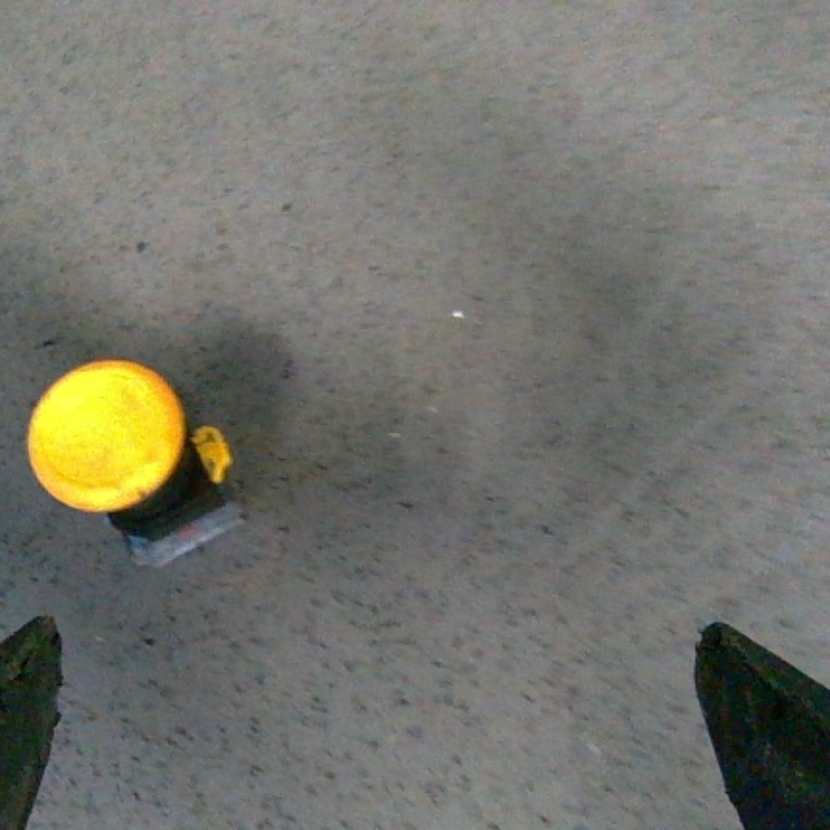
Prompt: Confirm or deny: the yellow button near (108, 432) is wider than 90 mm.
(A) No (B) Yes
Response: A

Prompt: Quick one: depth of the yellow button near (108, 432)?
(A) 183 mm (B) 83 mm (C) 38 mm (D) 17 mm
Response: A

